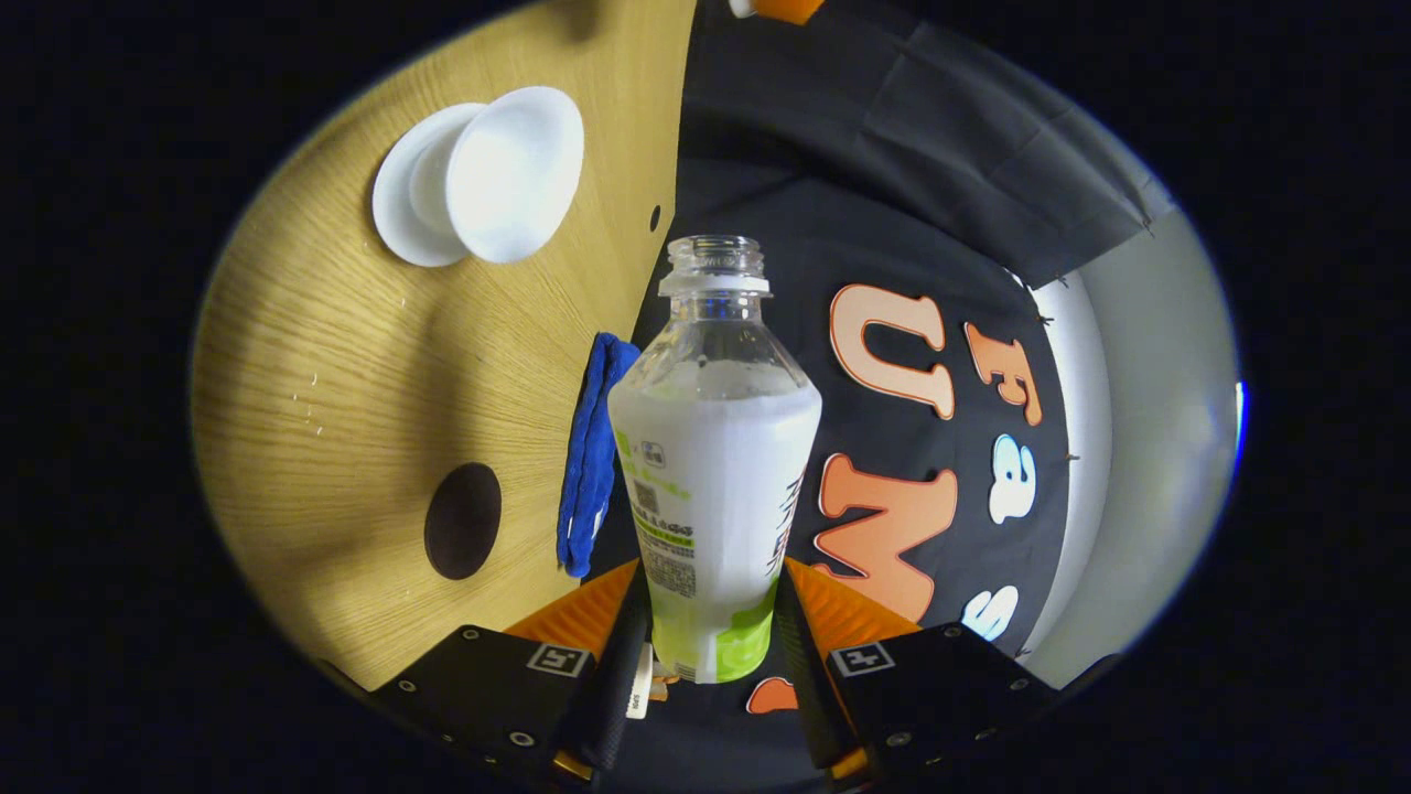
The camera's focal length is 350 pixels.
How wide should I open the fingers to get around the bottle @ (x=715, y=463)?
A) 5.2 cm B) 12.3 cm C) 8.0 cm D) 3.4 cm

A

